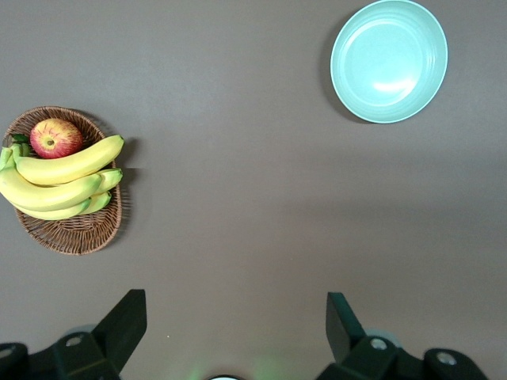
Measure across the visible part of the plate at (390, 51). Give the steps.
Real size ≈ 19.7 cm
Opposite edges: (330, 61), (447, 61)
Size in pixels = 447 - 330 = 117 px
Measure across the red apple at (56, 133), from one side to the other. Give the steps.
Real size ≈ 6.4 cm
Opposite edges: (56, 119), (56, 157)
Size in pixels = 157 - 119 = 38 px
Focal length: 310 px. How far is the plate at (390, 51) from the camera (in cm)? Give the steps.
Distance = focal length × real size / size in pixels = 310 × 19.7 / 117 = 52.2 cm
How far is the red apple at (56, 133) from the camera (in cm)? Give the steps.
Distance = focal length × real size / size in pixels = 310 × 6.4 / 38 = 52.2 cm
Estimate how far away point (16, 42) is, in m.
0.53
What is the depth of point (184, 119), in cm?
56.3
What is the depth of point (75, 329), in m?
0.67
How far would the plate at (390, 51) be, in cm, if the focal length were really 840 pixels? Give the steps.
Distance = focal length × real size / size in pixels = 840 × 19.7 / 117 = 141.4 cm
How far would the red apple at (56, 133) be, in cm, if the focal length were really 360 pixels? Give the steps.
Distance = focal length × real size / size in pixels = 360 × 6.4 / 38 = 60.6 cm
